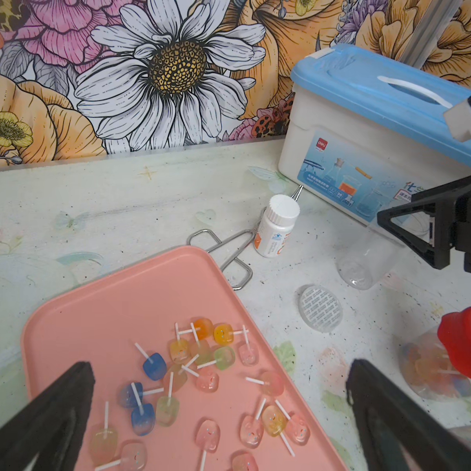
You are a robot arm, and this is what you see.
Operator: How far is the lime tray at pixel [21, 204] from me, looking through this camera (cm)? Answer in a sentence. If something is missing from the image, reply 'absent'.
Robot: absent
